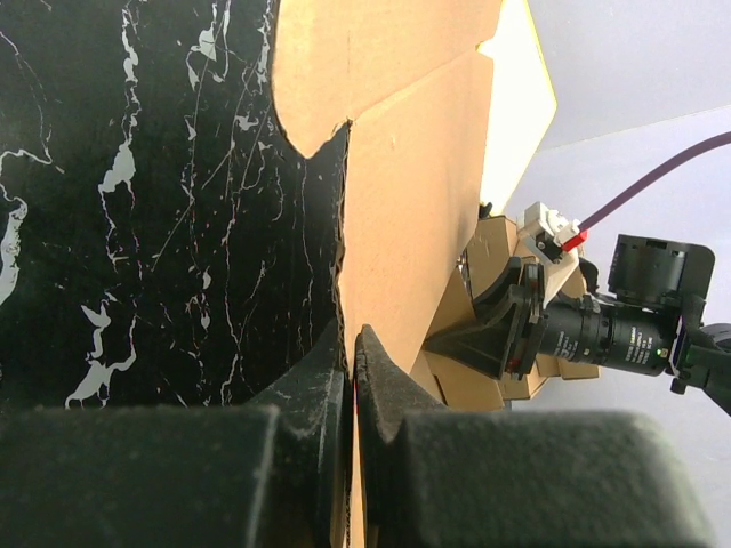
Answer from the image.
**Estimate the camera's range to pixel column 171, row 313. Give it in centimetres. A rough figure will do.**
22

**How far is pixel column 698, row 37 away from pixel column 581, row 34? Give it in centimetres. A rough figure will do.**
17

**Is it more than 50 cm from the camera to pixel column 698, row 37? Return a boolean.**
True

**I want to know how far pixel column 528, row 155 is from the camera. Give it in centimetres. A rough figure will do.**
73

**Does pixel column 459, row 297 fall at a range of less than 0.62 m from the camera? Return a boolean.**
True

